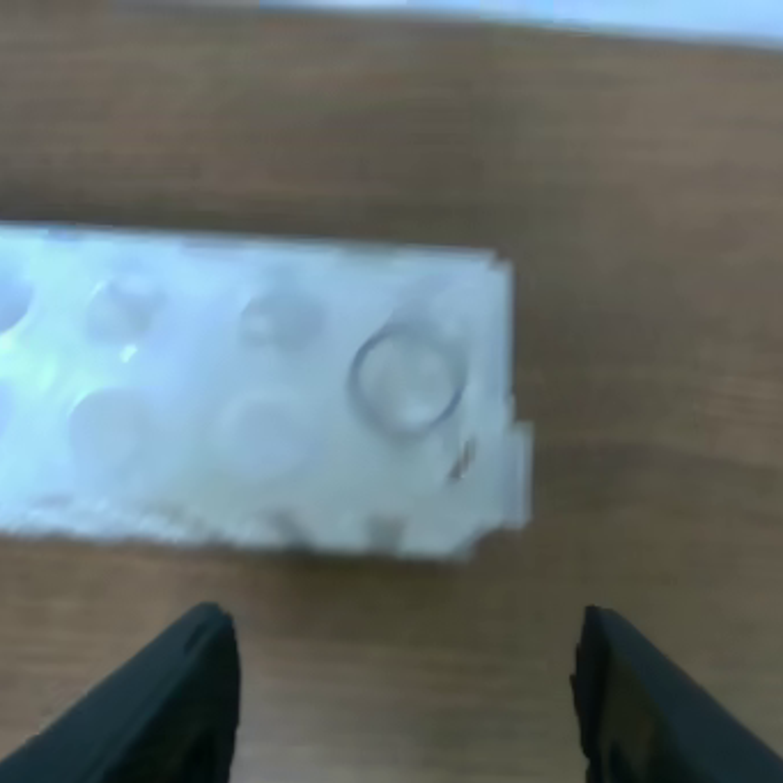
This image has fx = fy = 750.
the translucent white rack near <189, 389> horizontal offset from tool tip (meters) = left: 0.046
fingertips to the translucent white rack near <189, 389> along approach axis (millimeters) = 57
